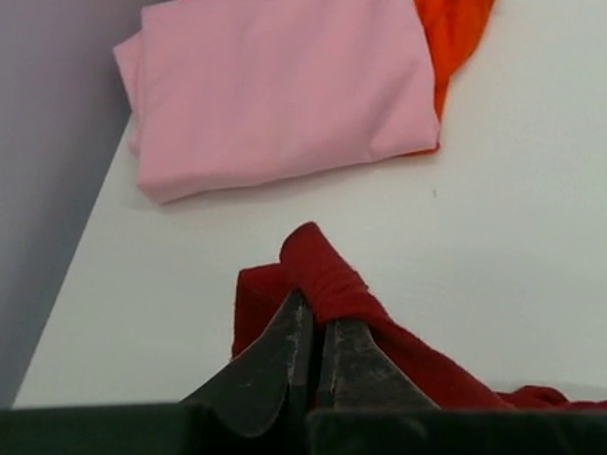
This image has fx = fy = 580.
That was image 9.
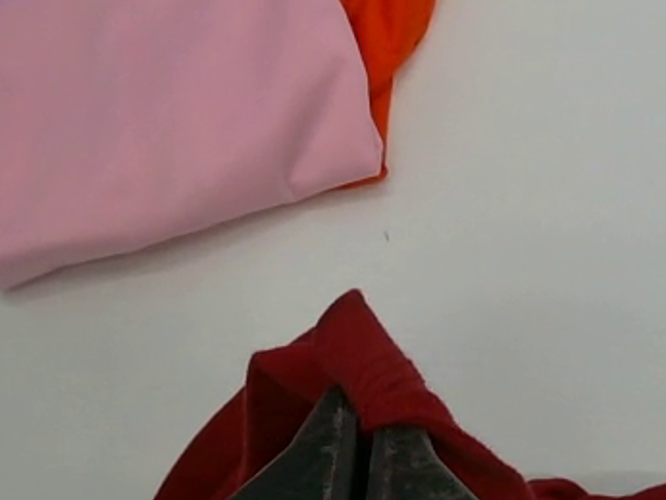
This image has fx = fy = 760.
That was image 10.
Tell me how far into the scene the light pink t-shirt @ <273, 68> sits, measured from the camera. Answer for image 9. approx. 45.3 centimeters
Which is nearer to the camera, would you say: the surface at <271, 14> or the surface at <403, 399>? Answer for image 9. the surface at <403, 399>
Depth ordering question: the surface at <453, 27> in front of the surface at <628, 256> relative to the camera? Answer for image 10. no
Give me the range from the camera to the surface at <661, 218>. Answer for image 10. approx. 42.1 centimeters
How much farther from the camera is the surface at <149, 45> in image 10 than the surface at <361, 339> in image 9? 33.5 centimeters
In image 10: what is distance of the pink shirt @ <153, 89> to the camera approx. 43.1 centimeters
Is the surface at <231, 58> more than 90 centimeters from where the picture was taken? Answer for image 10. no
